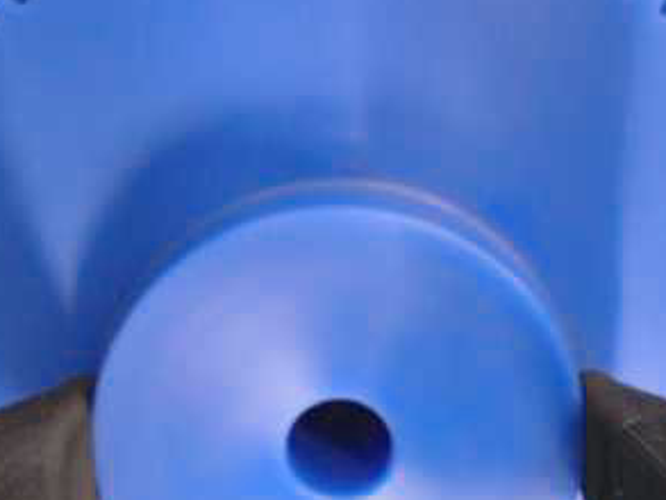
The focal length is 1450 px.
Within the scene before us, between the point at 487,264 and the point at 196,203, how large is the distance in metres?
0.03

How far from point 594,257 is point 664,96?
0.78 inches

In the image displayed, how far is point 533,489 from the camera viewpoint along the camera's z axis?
0.16 meters

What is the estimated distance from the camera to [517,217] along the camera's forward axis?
166 millimetres

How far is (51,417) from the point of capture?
15.0cm

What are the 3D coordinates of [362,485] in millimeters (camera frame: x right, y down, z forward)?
(3, 27, 162)

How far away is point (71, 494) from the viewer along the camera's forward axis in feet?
0.52

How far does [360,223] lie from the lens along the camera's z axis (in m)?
0.15

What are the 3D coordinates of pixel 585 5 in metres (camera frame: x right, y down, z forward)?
(0.028, -0.027, 0.162)

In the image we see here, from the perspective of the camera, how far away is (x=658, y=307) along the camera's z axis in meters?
0.17

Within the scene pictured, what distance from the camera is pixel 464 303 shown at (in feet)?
0.51

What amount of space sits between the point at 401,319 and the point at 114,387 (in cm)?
3.2

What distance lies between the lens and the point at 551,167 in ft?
0.54

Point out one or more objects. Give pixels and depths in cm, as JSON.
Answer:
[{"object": "small gear", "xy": [337, 351], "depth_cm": 15.6}]
